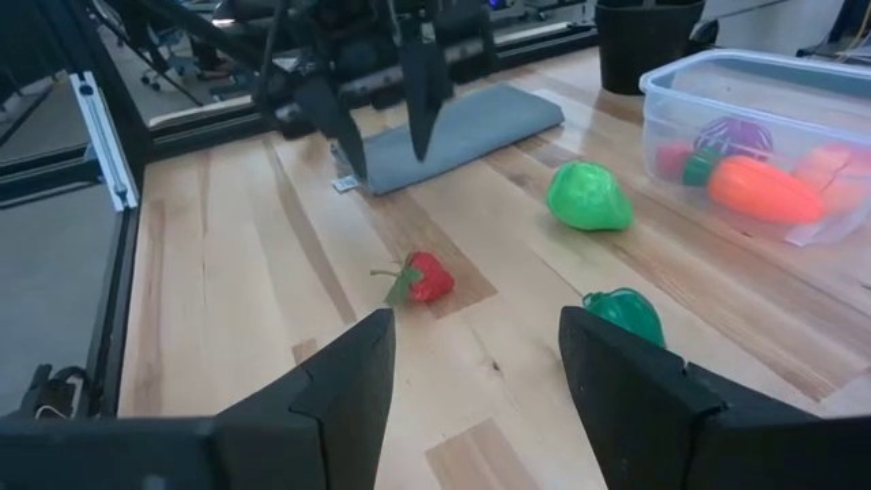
To bring the strawberry near (425, 279) into the middle of the view after focusing on the purple striped toy, should I tell the operator to pan left or right? Answer in JSON.
=> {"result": "left"}
Which answer, left or right, is the mistaken side of the gripper where the purple striped toy sits in the camera view? Answer in JSON.
=> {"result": "left"}
